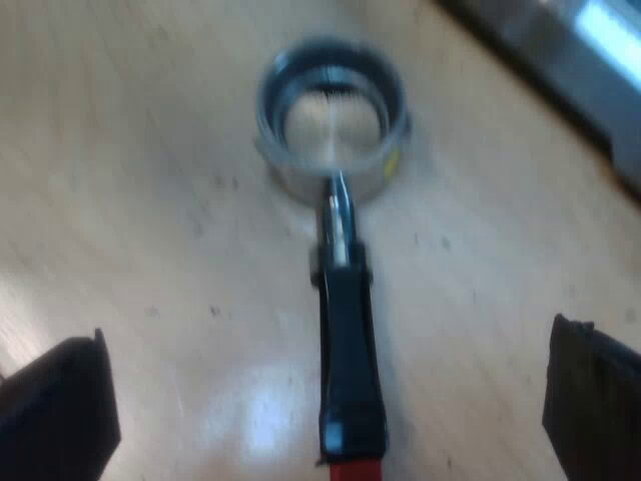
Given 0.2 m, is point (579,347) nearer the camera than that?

yes

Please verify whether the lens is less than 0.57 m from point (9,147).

yes

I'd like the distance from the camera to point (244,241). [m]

0.264 m

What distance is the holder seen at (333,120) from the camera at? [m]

0.277 m

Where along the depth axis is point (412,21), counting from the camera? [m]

0.288 m

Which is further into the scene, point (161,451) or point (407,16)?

point (407,16)

